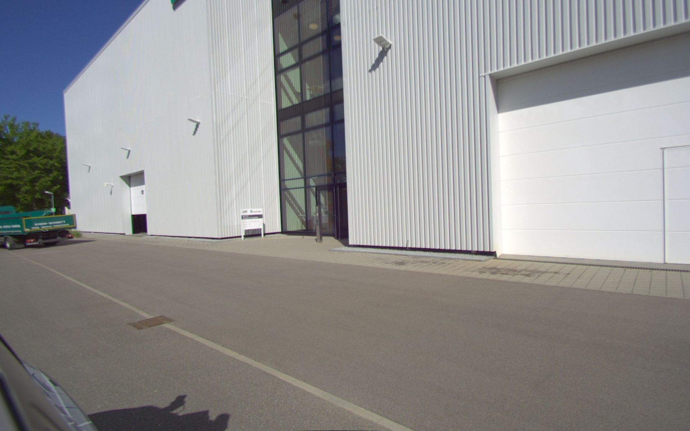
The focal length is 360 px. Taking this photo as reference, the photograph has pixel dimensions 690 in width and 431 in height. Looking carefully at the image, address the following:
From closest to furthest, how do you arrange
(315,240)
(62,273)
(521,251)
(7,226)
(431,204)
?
(521,251)
(431,204)
(62,273)
(315,240)
(7,226)

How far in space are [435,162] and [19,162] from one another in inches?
2295

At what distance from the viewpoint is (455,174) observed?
9.33 metres

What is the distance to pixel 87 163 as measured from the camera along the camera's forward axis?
3291cm

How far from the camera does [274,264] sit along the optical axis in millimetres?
10095

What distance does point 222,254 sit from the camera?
1295 cm

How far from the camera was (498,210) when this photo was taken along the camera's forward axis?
9.09 metres

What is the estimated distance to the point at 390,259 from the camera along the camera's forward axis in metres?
9.54

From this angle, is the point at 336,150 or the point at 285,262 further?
the point at 336,150

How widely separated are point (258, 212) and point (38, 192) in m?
46.1

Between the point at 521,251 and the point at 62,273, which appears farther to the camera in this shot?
the point at 62,273

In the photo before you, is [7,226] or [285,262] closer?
[285,262]

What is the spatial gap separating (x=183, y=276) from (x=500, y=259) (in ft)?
25.9

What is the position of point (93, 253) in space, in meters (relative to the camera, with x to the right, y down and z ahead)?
(-11.11, 1.72, 16.18)

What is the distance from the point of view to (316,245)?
14572 mm

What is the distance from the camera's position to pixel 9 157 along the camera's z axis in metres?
50.3

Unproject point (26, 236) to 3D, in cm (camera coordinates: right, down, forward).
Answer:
(-1675, 115, 1914)

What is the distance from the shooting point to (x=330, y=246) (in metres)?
13.9

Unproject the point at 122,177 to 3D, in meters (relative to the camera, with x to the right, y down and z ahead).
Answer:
(-16.30, -2.65, 26.91)

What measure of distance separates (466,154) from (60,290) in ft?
33.0

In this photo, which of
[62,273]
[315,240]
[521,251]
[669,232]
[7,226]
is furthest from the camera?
[7,226]

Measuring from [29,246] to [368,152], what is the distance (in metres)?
19.7

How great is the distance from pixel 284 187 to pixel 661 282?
17139 mm
